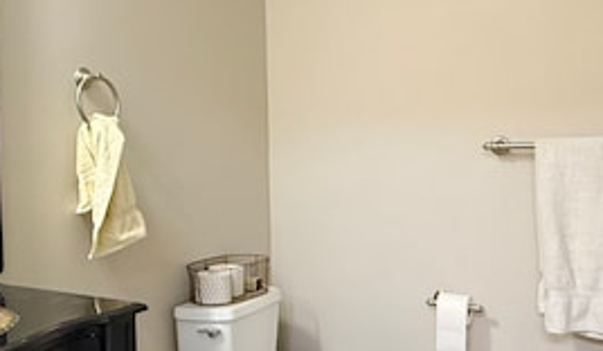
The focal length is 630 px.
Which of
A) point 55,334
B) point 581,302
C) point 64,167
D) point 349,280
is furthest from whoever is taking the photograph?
point 349,280

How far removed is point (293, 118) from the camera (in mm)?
2589

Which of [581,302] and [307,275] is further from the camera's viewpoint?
[307,275]

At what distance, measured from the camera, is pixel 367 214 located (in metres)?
2.47

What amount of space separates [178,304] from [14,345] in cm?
118

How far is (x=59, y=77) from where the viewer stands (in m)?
1.70

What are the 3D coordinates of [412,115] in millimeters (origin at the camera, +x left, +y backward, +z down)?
(-406, -2363, -228)

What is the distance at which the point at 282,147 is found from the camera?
2.62 metres

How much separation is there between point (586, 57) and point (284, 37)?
3.69ft

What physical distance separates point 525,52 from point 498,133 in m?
0.29

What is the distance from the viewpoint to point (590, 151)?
6.74 feet

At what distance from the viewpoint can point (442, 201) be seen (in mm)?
2335

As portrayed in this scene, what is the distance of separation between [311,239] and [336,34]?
2.73ft

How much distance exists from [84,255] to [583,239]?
154 centimetres

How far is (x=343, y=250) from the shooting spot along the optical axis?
2.52m

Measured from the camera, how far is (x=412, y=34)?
92.4 inches

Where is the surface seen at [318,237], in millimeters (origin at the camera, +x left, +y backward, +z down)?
(-58, -2569, 243)

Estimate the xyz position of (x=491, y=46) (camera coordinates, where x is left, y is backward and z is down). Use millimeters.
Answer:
(-657, -2223, -459)

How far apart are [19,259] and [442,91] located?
1.53 m

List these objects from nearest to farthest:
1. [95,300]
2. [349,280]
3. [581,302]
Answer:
[95,300], [581,302], [349,280]

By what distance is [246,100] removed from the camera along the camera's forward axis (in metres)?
2.49

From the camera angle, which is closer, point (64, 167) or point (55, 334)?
point (55, 334)
